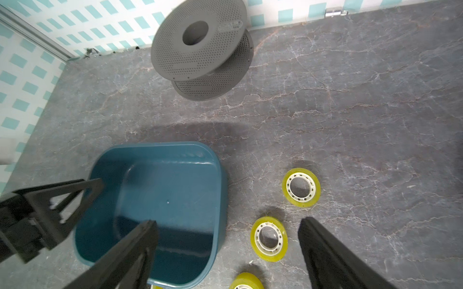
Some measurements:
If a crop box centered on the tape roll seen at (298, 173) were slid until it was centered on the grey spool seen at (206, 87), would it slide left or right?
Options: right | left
left
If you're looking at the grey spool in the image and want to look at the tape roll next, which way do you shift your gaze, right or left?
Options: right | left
right
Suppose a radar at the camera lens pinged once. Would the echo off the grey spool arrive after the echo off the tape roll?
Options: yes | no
yes
